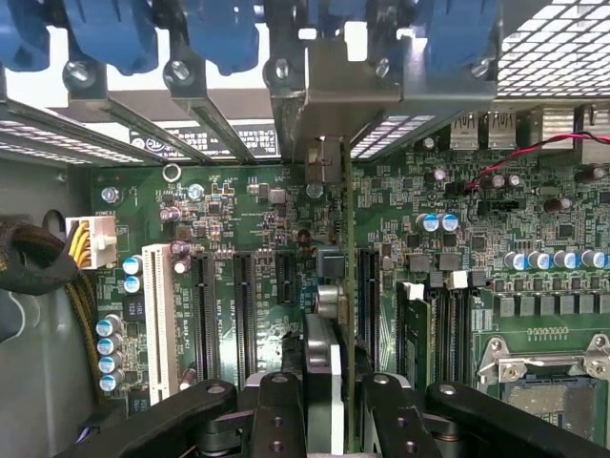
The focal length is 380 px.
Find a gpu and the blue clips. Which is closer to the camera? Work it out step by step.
Gpu: pixel (324, 363), depth ≈ 12.0 cm
Blue clips: pixel (224, 32), depth ≈ 6.5 cm
Compare the depths: 6.5 < 12.0
Answer: blue clips
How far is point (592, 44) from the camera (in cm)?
10.1
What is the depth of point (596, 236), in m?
0.192
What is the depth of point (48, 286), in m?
0.133
